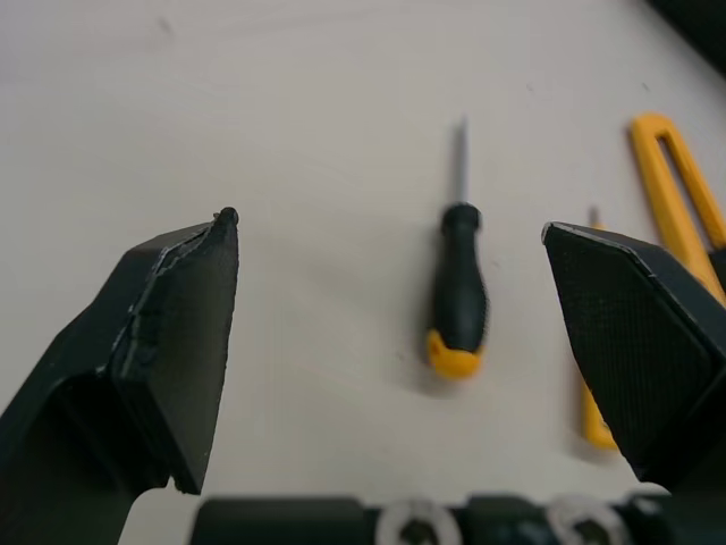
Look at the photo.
Between pixel (389,360) and pixel (667,400), the more distant from the lens is pixel (389,360).
The depth at pixel (148,279) is 2.5 in.
From pixel (667,400) to pixel (571,258) it is 1.3 in.
The direct distance between pixel (701,178) and pixel (389,360) works out to 8.3 in.
The nearer to the camera, of pixel (672,319) and pixel (701,178), is pixel (672,319).
Of pixel (571,258) and pixel (631,221), the more remote from the camera is pixel (631,221).
As the crow flies, pixel (631,221) to pixel (148,279) is 10.0 in.
